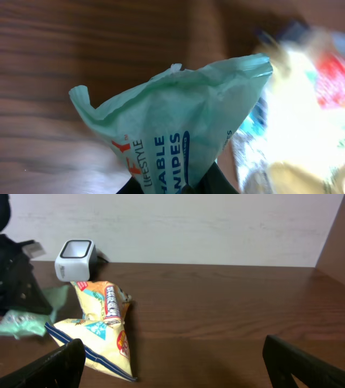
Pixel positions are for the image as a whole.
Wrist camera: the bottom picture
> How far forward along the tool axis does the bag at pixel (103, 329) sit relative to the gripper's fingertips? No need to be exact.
~0.11 m
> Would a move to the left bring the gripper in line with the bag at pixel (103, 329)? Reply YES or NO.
YES
